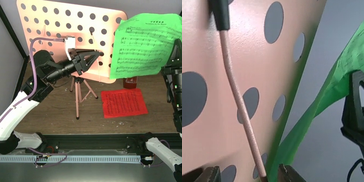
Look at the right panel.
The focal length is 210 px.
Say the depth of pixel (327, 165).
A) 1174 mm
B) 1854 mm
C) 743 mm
C) 743 mm
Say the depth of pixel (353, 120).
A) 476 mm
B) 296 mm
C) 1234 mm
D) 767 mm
B) 296 mm
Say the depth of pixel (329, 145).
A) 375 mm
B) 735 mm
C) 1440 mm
B) 735 mm
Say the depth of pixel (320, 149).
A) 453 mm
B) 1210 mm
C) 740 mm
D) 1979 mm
C) 740 mm
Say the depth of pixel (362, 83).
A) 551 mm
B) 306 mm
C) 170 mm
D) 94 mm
B) 306 mm
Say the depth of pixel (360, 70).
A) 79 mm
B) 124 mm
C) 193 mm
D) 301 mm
D) 301 mm
